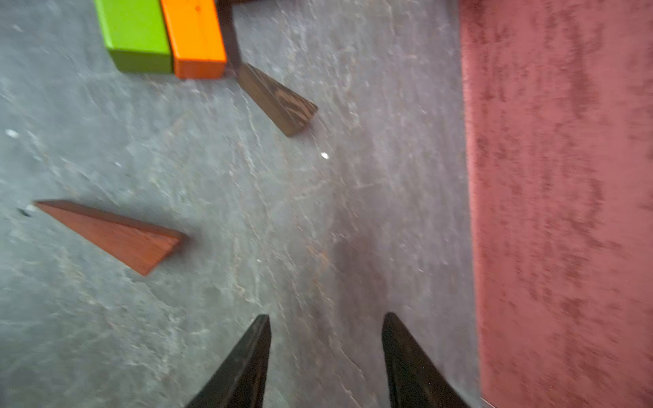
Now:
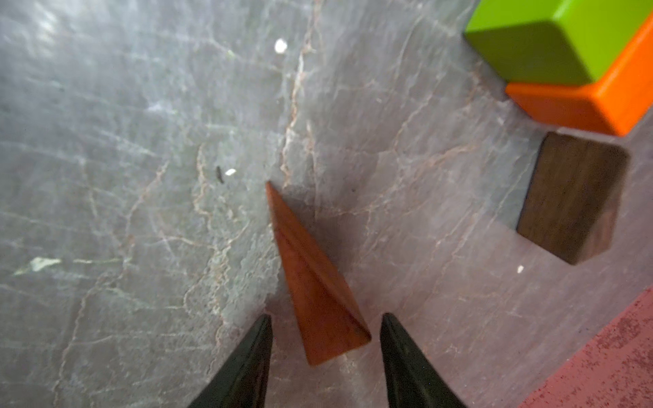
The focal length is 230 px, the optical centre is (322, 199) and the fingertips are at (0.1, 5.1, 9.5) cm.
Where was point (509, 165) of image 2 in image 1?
[231, 106]
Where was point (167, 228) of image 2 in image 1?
[10, 261]
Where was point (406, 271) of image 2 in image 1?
[225, 202]
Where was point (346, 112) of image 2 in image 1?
[81, 140]
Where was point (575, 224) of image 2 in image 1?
[279, 109]
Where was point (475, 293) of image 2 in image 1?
[306, 189]
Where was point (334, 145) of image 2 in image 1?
[89, 159]
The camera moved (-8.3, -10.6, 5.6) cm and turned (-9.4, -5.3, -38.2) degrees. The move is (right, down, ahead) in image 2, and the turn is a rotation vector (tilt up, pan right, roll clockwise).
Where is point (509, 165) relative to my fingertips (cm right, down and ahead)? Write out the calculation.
In image 1: (231, 106)
Lens distortion: small
Without the rotation = (231, 106) rotated by (9.4, 5.3, 38.2) degrees = (340, 29)
Parallax in x = 340 - 509 = -169 px
Pixels from centre = 340 - 322 = 18 px
Depth = (focal length · move right - pixels from centre · move ahead) / parallax = (230 · (-8.3) - 18 · 5.6) / (-169) = (-1909 - 100.8) / (-169) = -2009.8 / (-169) = 11.9 cm
Right of the camera = (x - centre x) · depth / focal length = (509 - 322) · 11.9 / 230 = 9.7 cm
Down from the camera = (y - centre y) · depth / focal length = (165 - 199) · 11.9 / 230 = -1.8 cm
From the fingertips = (right, down, depth) - fingertips = (9.7, -1.8, 11.9) - (0.1, 5.1, 9.5) = (9.6, -6.9, 2.4) cm
Would closing now pinch that exact spot? no
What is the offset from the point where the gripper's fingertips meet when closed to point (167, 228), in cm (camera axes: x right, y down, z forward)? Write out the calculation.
In image 1: (10, 261)
Lens distortion: small
Without the rotation = (10, 261) rotated by (9.4, 5.3, 38.2) degrees = (90, 37)
Parallax in y = 37 - 228 = -191 px
Pixels from centre = 37 - 199 = -162 px
Depth = (focal length · move down - pixels from centre · move ahead) / parallax = (230 · (-10.6) - (-162) · 5.6) / (-191) = (-2438 - (-907.2)) / (-191) = -1530.8 / (-191) = 8.0 cm
Right of the camera = (x - centre x) · depth / focal length = (167 - 322) · 8.0 / 230 = -5.4 cm
Down from the camera = (y - centre y) · depth / focal length = (228 - 199) · 8.0 / 230 = 1.0 cm
From the fingertips = (right, down, depth) - fingertips = (-5.4, 1.0, 8.0) - (0.1, 5.1, 9.5) = (-5.5, -4.1, -1.5) cm
Would closing now pinch that exact spot? no
